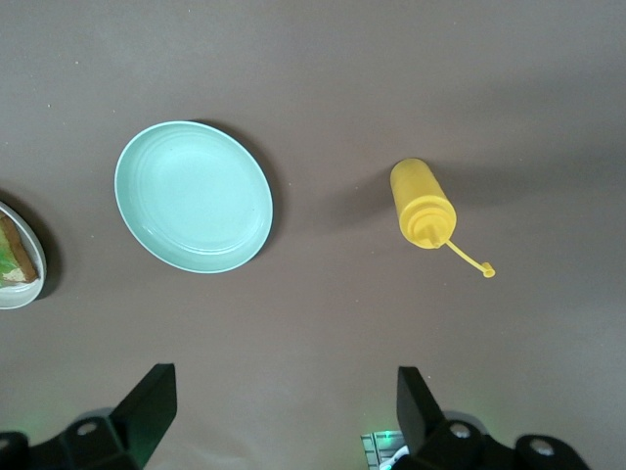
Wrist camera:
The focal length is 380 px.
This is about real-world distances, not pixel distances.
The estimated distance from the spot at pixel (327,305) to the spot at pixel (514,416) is 35 centimeters.
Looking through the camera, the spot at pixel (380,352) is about 59 centimeters away.
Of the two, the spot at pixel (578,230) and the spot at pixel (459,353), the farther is the spot at pixel (459,353).
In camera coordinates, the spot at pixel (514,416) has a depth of 59 centimeters.
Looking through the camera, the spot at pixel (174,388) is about 16 centimeters away.
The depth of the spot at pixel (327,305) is 56 centimeters.
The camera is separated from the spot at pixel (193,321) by 61 centimeters.
